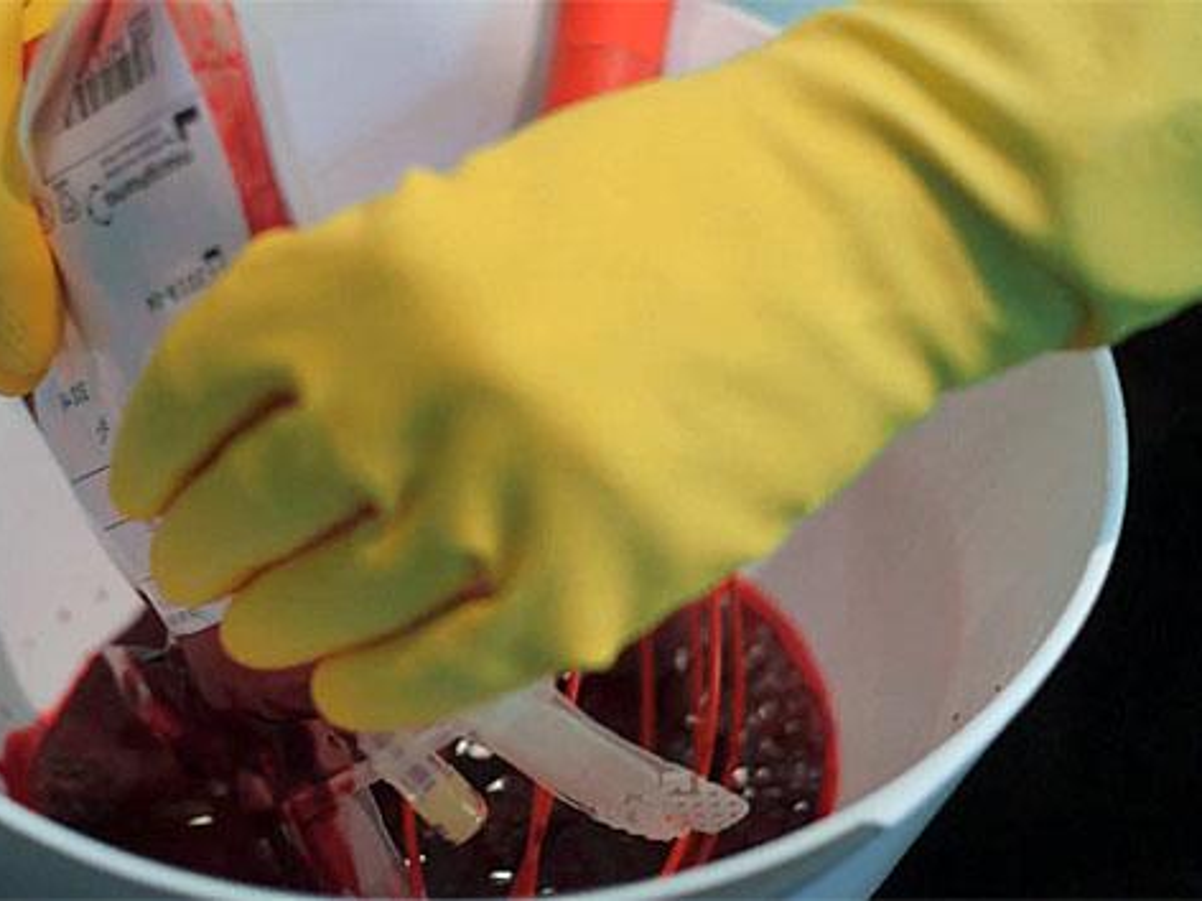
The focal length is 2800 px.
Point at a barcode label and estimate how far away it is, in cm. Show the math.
Location: (113, 72)
Edge pixels: (64, 125), (151, 24)
Size in pixels = √((151 - 64)² + (125 - 24)²) = 133 px
True size ≈ 4.0 cm
Distance from the camera = focal length × true size / size in pixels = 2800 × 4.0 / 133 = 84.2 cm
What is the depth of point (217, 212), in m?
0.841
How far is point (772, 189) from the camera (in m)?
0.794
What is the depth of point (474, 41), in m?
1.072
